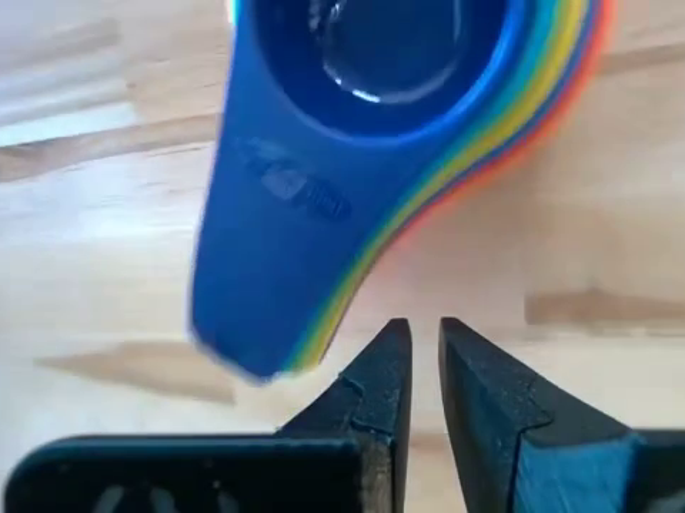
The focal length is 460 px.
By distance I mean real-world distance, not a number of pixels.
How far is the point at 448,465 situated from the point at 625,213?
0.12m

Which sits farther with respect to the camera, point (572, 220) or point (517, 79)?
point (572, 220)

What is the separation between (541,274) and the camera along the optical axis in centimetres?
15.5

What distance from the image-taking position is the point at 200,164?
0.19 meters

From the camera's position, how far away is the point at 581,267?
0.15 metres

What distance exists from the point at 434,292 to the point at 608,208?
0.07 meters

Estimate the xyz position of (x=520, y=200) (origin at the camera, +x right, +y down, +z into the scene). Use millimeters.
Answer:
(60, -19, 151)

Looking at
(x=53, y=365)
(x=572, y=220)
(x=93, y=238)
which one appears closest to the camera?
(x=572, y=220)

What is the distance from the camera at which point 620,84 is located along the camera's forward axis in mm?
133

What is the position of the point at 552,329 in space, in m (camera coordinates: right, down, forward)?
(0.075, 0.026, 0.158)

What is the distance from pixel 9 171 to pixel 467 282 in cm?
21.1

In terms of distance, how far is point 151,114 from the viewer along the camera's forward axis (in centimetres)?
19.0

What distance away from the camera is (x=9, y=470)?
284 mm

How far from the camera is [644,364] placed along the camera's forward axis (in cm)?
15.1

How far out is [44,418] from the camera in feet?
0.86

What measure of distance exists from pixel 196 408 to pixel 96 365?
0.188 ft

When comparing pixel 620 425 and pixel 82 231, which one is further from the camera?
pixel 82 231
